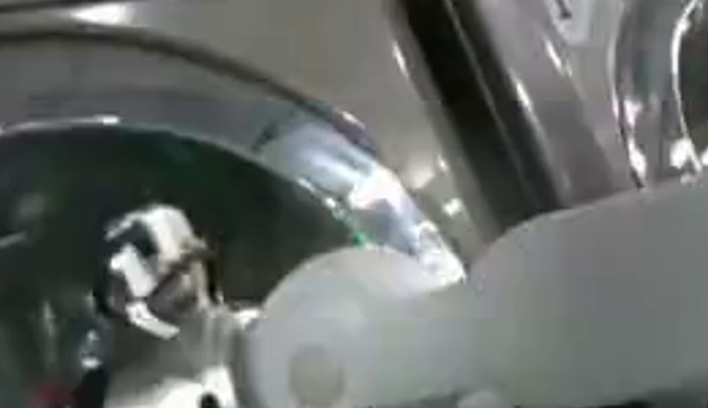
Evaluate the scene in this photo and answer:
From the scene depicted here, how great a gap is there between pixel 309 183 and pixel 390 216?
0.229 ft

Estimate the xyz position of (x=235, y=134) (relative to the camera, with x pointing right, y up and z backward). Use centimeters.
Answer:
(-8.0, 4.8, -65.2)

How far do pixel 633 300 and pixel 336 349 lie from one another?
0.123 m

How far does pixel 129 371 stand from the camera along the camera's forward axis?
38.7 cm

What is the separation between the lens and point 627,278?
31.5cm

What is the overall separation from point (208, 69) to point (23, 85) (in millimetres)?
126

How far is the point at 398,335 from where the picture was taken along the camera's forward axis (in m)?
0.364

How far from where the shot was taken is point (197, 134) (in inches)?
25.11

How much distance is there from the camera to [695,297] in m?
0.302

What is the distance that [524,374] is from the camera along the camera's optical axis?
33.7cm

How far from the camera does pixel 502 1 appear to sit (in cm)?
86.9

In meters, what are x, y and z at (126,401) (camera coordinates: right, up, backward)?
(-0.089, -0.079, -0.379)

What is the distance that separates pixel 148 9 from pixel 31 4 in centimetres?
8.0

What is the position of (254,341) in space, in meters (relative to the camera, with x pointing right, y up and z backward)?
(-0.039, -0.056, -0.379)

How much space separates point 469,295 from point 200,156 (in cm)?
32.9

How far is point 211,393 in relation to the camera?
1.204 ft

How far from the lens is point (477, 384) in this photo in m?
0.352
